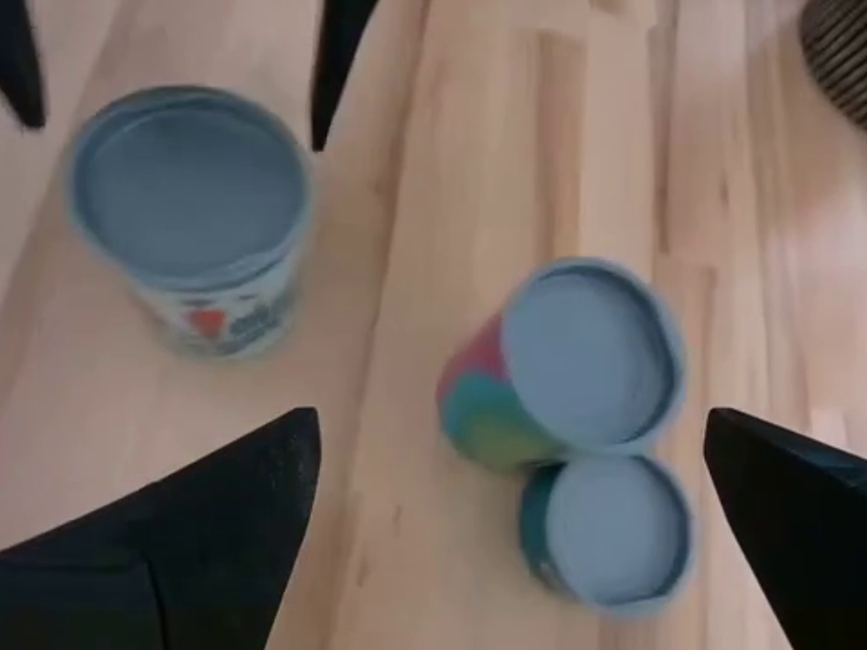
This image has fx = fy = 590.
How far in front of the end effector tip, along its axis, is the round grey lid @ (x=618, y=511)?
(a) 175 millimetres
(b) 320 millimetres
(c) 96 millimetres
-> (c) 96 millimetres
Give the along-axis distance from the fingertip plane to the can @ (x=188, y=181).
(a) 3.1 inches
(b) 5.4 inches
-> (a) 3.1 inches
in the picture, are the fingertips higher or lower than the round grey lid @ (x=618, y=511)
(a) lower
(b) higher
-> (b) higher
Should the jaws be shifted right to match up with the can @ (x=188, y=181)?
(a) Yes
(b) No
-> (b) No
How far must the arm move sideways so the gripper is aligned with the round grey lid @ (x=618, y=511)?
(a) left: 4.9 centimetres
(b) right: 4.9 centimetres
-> (b) right: 4.9 centimetres
